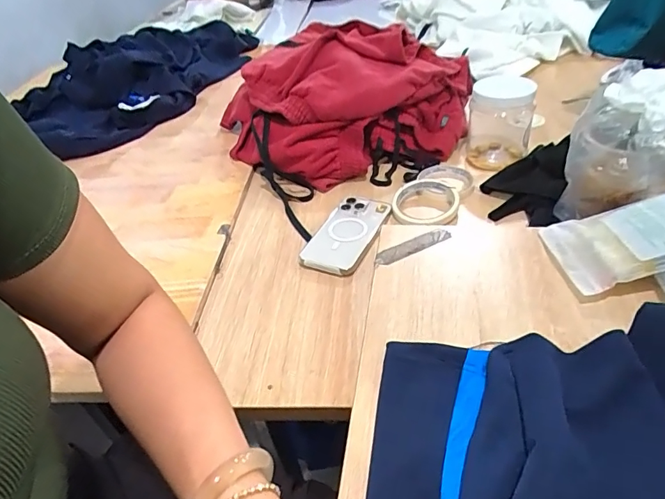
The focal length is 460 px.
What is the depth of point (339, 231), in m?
0.637
